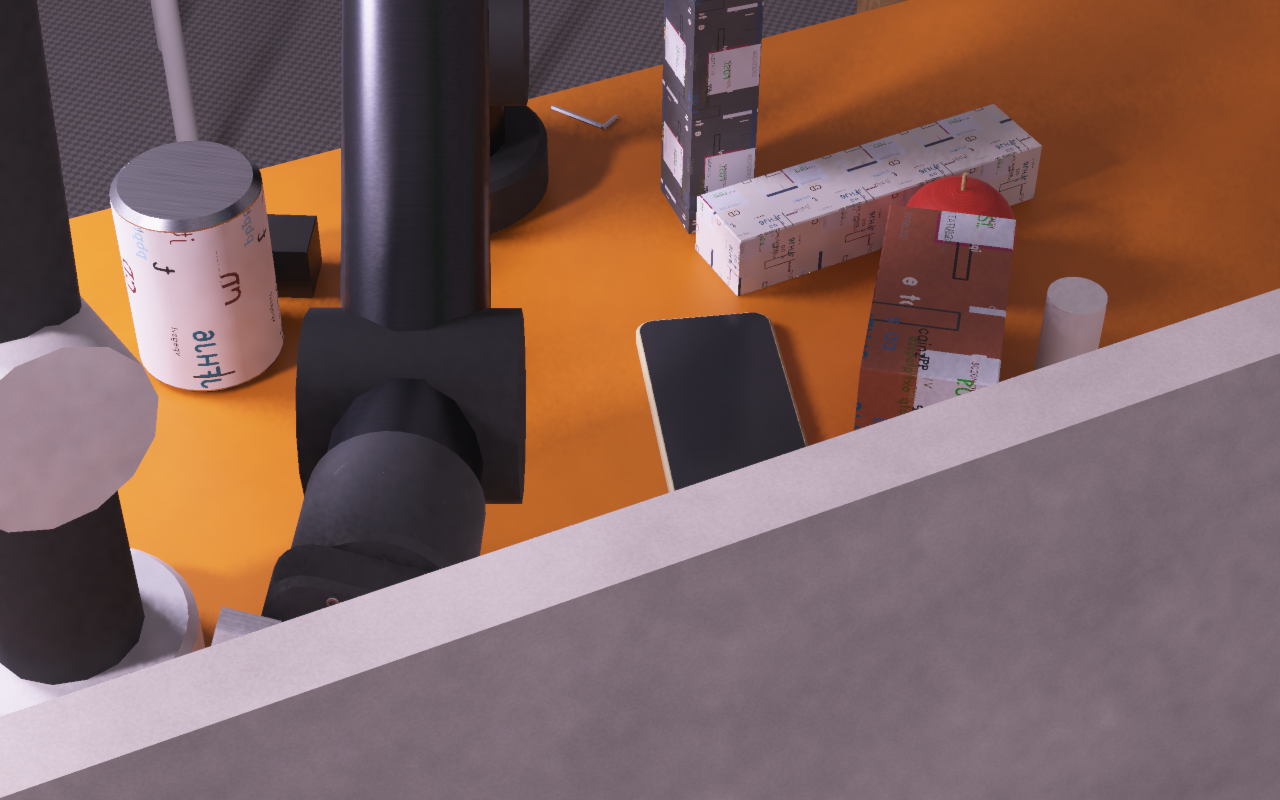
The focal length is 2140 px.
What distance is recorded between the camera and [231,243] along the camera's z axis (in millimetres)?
1039

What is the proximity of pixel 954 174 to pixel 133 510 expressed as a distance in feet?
1.568

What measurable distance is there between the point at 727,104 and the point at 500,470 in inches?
12.86

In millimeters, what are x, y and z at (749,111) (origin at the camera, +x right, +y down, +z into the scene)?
(59, -156, 1157)

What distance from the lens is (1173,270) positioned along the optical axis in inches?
46.38

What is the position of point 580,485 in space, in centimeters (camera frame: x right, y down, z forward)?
(-2.9, 4.2, 104.7)

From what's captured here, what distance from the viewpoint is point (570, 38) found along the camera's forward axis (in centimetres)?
307.5

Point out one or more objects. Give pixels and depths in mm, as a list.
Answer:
- box (934, 311): 1025 mm
- can (198, 265): 1038 mm

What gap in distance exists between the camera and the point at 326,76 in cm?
299.7

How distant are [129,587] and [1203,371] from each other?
0.536m

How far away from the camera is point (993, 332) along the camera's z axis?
1014 millimetres

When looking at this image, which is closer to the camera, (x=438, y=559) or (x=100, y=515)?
(x=438, y=559)

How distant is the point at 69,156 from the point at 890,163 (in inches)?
74.77

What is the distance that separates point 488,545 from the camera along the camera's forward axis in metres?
1.016

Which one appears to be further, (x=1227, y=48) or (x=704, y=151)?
(x=1227, y=48)

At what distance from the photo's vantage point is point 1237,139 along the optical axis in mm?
1273

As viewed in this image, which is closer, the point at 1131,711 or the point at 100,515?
the point at 1131,711

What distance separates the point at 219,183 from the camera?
41.15 inches
